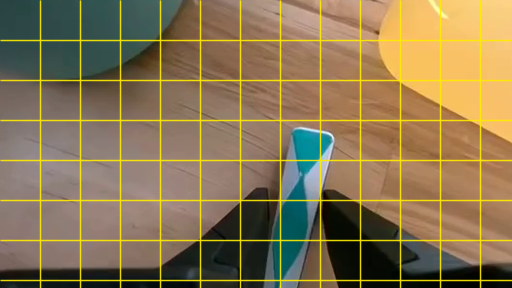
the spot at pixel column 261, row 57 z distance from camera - 4.6 inches.
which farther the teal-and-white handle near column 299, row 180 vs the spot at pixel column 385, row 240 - The teal-and-white handle near column 299, row 180.
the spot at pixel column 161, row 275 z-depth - 1.4 inches.
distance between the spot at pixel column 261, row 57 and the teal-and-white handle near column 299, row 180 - 1.9 inches.
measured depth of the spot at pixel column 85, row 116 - 4.4 inches.
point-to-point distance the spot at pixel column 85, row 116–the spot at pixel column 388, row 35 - 4.5 inches.
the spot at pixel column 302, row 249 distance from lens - 4.0 inches.
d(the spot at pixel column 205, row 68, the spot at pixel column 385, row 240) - 3.3 inches.
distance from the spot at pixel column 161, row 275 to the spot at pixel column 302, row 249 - 2.9 inches.
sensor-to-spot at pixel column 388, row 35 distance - 4.6 inches.
